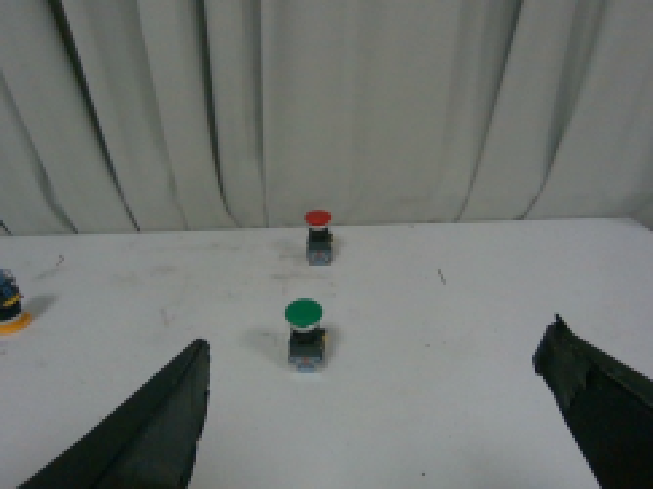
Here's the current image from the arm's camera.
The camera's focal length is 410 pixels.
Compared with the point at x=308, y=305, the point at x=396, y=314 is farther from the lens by 10.0 cm.
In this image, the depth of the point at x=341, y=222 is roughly 70.3 cm.
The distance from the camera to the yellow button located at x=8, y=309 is 48.6 cm.
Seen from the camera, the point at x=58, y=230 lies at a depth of 70.6 cm.
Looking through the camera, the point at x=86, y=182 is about 64.5 cm away.
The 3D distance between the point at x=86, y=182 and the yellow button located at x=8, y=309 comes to 24.0 cm.
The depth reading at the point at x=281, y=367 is 44.0 cm.
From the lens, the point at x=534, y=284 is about 55.8 cm away.
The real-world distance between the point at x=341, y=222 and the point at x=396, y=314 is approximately 23.9 cm.
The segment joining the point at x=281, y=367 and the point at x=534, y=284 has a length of 36.4 cm.
